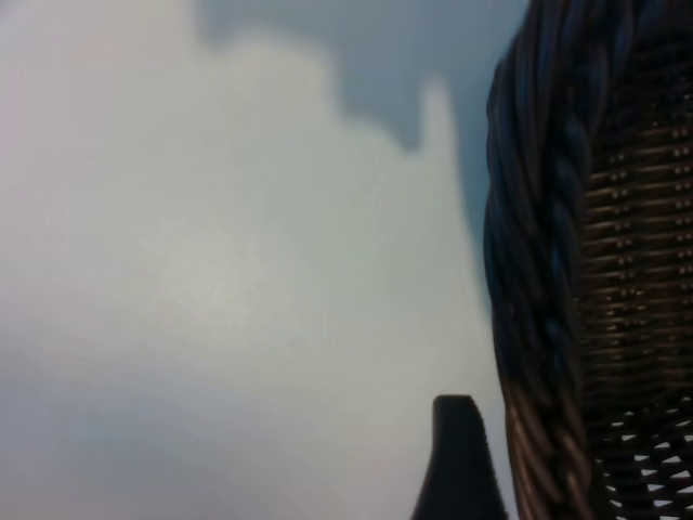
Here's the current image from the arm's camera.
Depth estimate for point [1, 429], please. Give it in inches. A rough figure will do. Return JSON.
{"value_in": 7}
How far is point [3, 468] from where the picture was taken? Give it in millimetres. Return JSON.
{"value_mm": 187}
